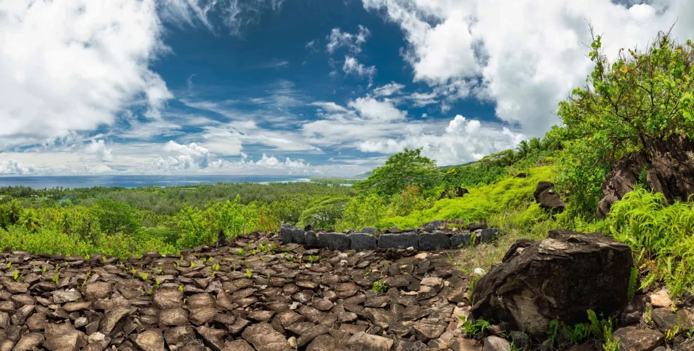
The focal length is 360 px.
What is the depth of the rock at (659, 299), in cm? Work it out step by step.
Endpoints: (648, 299), (671, 299)
Actual size ~ 23.1 cm
Apparent size = 671 - 648 = 23 px
Depth = focal length * actual size / apparent size = 360 * 23.1 / 23 = 361.6 cm
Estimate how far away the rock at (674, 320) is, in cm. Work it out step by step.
Endpoints: (651, 319), (693, 319)
Actual size ~ 38.9 cm
Apparent size = 693 - 651 = 42 px
Depth = focal length * actual size / apparent size = 360 * 38.9 / 42 = 333.4 cm
